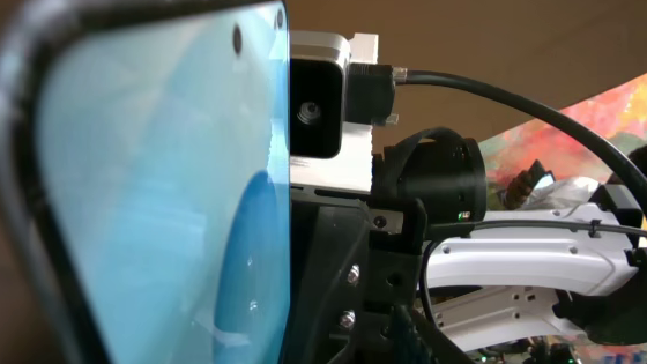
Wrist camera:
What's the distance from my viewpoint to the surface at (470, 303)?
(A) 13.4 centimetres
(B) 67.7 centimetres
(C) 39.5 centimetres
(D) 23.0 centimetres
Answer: C
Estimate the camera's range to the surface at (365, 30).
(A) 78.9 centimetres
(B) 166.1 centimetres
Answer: A
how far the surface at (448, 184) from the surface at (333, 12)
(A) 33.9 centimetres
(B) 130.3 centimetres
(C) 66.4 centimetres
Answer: C
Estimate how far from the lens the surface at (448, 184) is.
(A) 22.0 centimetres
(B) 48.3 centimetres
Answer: A
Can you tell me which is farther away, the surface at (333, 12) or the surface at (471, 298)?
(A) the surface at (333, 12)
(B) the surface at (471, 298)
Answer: A
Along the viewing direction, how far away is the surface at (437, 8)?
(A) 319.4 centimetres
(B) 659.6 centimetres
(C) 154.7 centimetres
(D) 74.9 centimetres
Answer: D
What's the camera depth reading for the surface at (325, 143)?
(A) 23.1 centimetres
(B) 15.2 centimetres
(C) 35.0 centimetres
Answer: B
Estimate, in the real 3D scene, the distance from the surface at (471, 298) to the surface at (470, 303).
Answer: 0.5 centimetres
